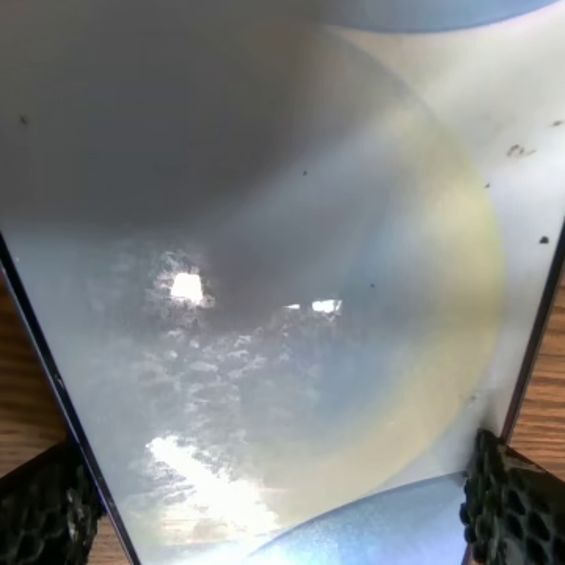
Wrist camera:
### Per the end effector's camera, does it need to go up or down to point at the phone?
Up.

